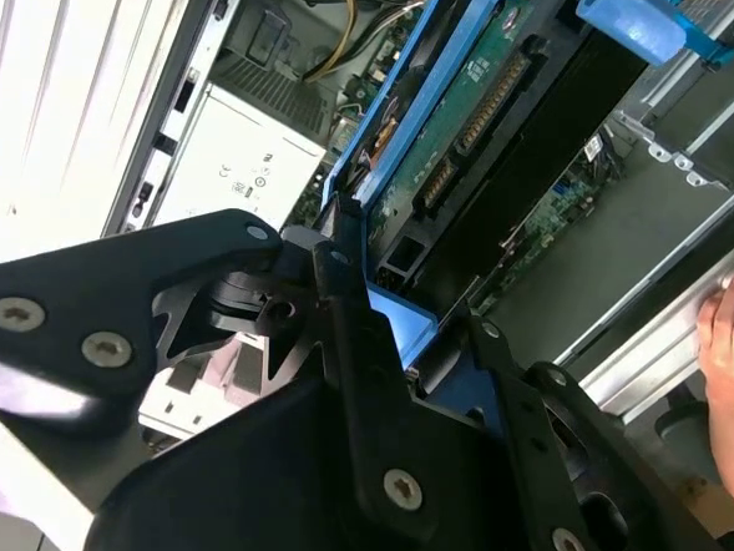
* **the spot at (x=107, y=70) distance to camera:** 43 cm
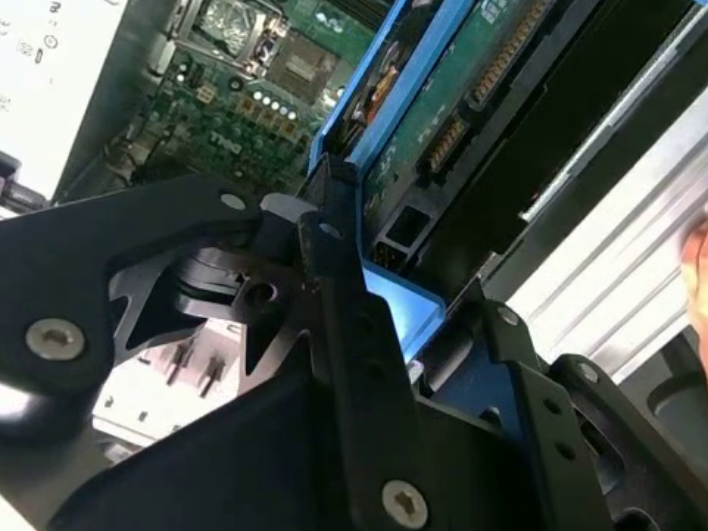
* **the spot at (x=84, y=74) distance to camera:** 29 cm
